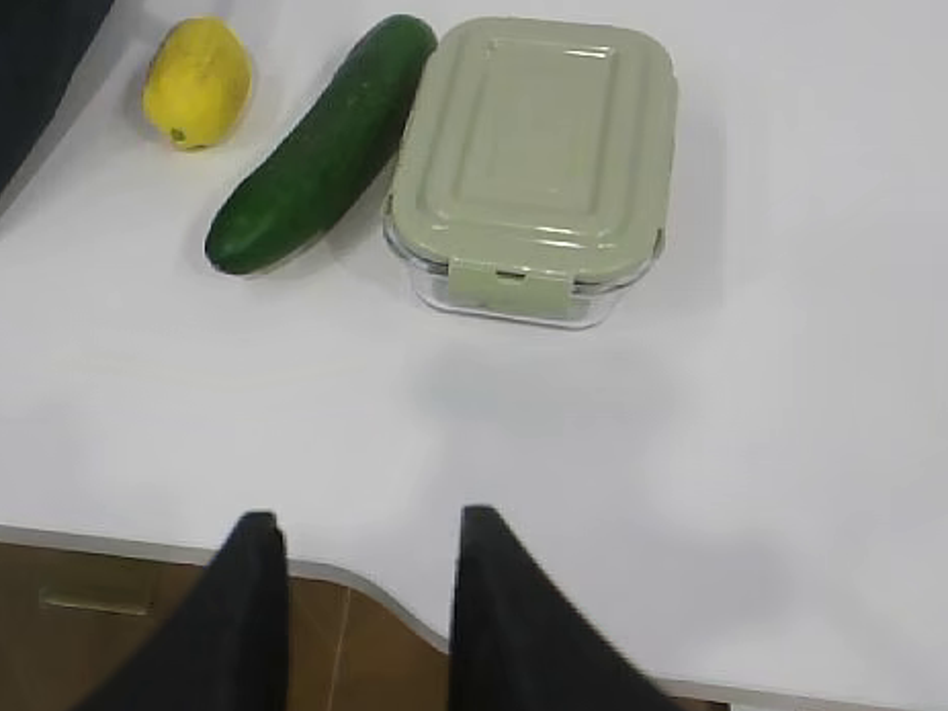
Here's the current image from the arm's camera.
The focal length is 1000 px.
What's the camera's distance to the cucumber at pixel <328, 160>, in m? Approximately 0.426 m.
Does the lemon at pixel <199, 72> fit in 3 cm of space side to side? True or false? false
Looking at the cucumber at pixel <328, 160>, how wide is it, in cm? I'd say 4.0 cm.
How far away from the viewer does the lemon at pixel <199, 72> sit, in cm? About 45.9 cm.
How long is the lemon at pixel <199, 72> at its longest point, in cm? Roughly 6.1 cm at its longest.
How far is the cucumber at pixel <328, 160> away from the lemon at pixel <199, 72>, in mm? roughly 83 mm
